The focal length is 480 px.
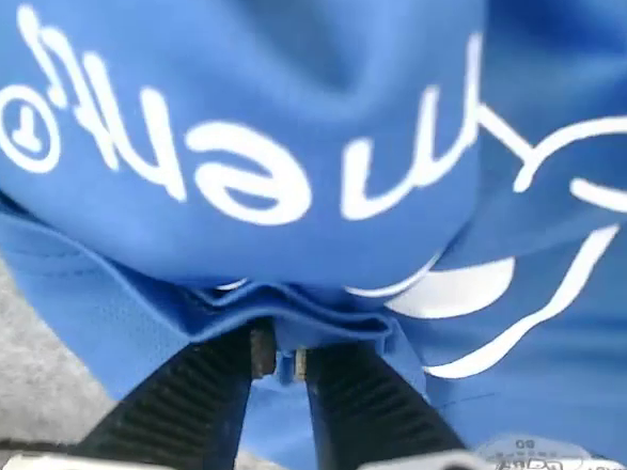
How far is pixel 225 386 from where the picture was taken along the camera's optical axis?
0.10 m

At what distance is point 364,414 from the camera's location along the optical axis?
0.305 ft

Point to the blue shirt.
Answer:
(285,110)

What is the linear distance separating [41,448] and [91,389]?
0.06 meters

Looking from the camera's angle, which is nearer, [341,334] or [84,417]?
[341,334]

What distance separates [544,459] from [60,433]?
0.18 meters

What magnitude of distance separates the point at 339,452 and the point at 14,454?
0.20m

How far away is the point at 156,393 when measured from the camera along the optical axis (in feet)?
0.31

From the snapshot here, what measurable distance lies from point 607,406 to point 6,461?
9.54 inches

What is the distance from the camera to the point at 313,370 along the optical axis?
11.2 centimetres

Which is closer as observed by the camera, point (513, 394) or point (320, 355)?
point (320, 355)

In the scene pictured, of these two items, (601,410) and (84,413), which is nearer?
(601,410)

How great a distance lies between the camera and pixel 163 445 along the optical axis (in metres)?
0.08

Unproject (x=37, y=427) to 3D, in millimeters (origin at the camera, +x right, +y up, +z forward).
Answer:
(-113, -79, 198)

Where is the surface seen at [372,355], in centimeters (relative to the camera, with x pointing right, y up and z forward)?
(1.4, -2.8, 11.1)

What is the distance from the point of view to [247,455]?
19.4 cm

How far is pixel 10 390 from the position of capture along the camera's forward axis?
0.18 m

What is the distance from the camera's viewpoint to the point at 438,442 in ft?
0.28
